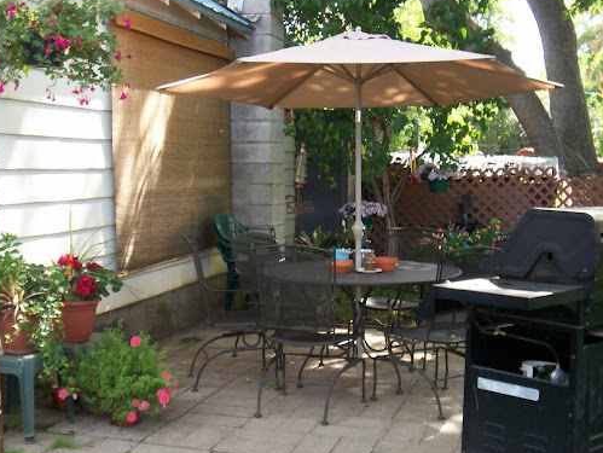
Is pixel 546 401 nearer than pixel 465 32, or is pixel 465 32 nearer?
pixel 546 401

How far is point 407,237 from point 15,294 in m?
6.75

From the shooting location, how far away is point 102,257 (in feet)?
19.8

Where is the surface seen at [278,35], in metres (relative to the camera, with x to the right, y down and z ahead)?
(-0.24, -1.94, 8.59)

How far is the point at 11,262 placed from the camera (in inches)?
181

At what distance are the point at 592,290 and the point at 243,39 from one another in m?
5.74

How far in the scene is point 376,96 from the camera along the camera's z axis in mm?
6783

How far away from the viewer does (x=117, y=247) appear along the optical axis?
621 cm

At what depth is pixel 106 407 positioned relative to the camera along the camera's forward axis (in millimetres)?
4639

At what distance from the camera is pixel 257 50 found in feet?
27.7

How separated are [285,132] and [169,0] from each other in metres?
2.24

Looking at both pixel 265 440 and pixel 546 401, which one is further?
pixel 265 440

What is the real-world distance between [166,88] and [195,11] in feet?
6.49

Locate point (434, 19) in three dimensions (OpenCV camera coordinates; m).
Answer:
(1.44, -2.24, 9.25)

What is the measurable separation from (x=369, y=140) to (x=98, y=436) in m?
5.22

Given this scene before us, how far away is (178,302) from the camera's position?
7.26 m

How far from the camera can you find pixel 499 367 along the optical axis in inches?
159

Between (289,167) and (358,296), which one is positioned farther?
(289,167)

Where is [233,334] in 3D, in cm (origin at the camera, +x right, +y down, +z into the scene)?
(-48, 76, 592)

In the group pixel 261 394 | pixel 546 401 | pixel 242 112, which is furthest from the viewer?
pixel 242 112

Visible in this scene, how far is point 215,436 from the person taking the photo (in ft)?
15.0

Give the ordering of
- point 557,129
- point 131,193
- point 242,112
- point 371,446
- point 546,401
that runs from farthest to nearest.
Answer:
point 557,129 > point 242,112 > point 131,193 > point 371,446 > point 546,401

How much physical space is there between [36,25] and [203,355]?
9.97ft
